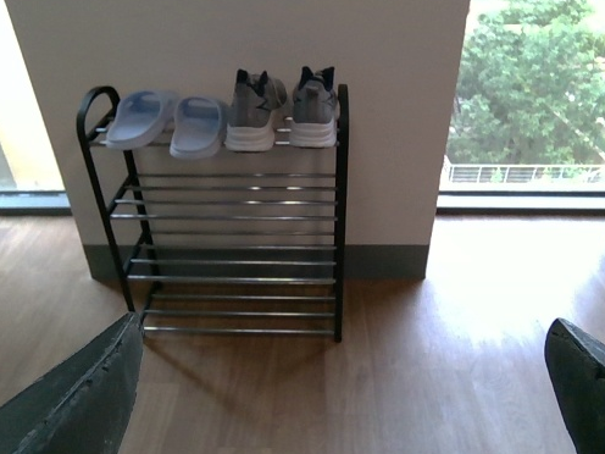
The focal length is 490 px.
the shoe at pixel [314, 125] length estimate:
130mm
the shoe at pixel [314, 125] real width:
76mm
